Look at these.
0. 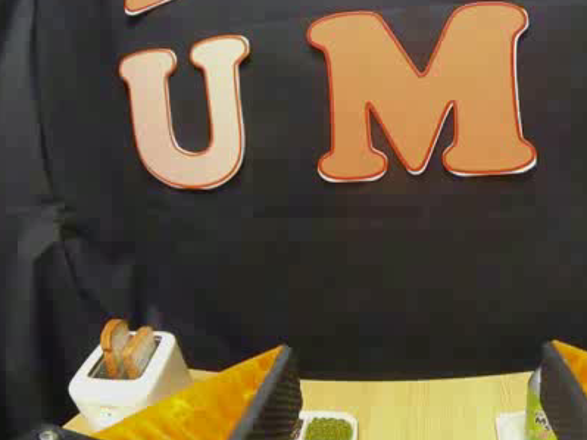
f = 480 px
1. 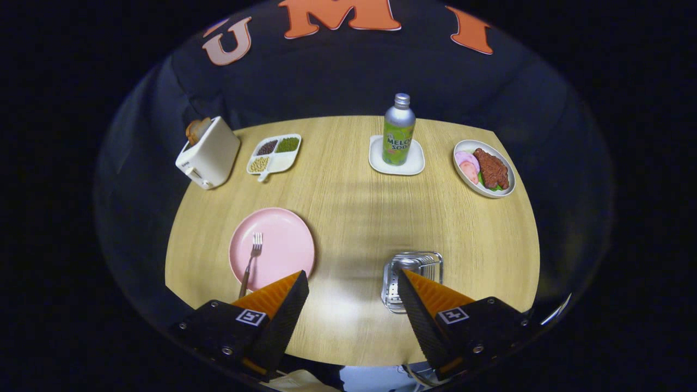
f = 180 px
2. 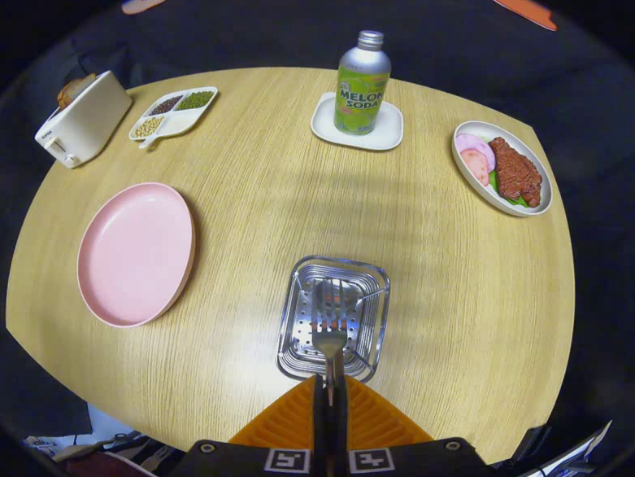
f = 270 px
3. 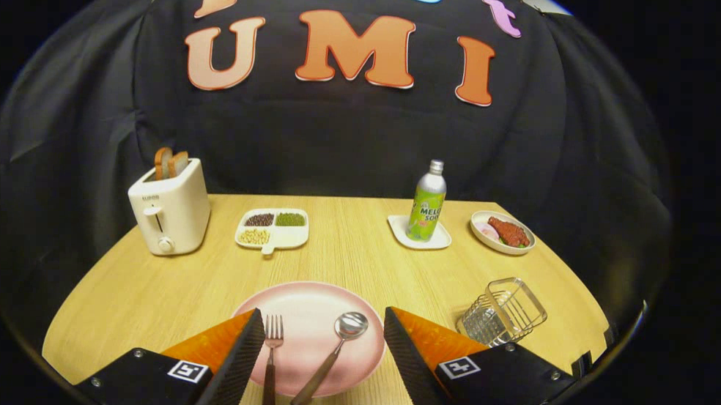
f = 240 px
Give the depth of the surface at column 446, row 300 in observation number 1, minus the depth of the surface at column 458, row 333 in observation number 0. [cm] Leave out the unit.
-70.1
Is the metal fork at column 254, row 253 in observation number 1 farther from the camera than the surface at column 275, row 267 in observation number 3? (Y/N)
N.
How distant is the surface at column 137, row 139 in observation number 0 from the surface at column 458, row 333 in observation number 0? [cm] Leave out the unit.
71.5
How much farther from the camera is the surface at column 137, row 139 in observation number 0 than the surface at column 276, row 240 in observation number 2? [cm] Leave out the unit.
59.6
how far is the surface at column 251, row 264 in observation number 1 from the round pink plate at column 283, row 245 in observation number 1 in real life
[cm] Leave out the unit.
9.0
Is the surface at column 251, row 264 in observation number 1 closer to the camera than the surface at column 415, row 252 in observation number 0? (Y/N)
Y.
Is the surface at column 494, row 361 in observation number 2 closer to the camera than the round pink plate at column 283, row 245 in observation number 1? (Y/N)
Y.
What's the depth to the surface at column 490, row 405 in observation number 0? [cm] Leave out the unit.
61.9
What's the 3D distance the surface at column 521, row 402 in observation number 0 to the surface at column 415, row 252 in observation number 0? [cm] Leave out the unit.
32.6
